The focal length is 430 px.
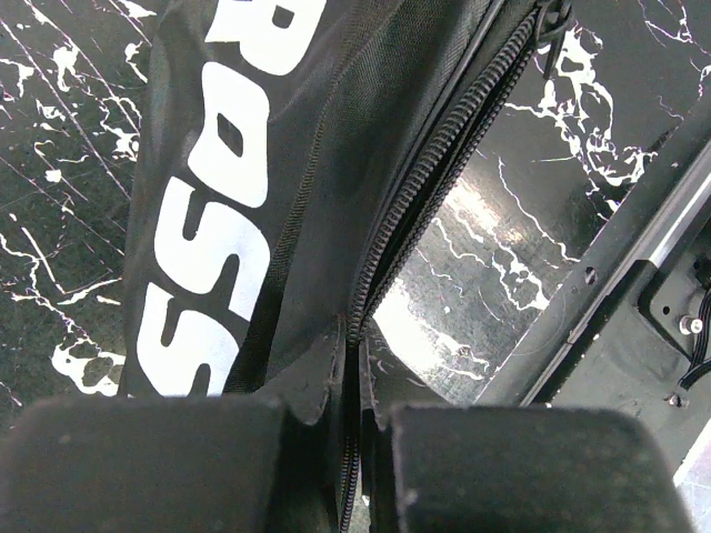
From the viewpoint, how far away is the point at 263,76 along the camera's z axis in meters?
0.175

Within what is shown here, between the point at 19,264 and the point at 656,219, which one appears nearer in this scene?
the point at 19,264

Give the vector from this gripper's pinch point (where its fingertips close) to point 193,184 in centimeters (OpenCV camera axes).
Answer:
(-7.0, -5.7, 4.1)

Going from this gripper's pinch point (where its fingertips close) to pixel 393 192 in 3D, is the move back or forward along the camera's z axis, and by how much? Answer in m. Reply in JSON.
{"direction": "back", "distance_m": 0.041}

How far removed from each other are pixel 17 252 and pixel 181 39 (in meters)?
0.128

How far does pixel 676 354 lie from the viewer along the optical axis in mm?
304

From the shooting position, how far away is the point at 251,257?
6.84 inches

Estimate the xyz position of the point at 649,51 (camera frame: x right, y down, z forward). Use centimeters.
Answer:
(19.9, -14.9, 29.2)

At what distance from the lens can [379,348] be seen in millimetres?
110

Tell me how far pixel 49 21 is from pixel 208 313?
0.160m

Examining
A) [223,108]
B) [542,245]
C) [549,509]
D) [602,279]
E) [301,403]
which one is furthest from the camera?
[602,279]

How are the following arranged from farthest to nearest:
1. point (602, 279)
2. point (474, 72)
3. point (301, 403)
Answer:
point (602, 279) > point (474, 72) > point (301, 403)

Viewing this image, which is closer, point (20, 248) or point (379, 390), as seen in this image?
point (379, 390)

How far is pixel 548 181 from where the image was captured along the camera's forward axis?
0.276m

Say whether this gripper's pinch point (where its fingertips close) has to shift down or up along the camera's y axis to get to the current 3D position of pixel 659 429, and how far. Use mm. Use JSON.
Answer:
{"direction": "down", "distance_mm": 92}

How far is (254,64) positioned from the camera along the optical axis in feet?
0.582

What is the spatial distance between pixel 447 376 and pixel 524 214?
0.112m

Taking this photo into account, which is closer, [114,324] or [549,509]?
[549,509]

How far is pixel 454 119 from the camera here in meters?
0.098

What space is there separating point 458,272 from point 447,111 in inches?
6.78

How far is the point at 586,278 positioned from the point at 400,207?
244 millimetres

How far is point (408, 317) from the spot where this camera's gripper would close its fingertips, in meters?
0.111

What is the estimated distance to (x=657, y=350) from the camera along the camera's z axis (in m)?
0.300

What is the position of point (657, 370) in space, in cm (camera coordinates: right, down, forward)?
(21.0, 7.0, 30.0)

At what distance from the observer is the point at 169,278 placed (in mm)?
195

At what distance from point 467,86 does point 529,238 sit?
0.646 ft

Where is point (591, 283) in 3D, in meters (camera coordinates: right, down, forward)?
(0.165, 0.009, 0.302)
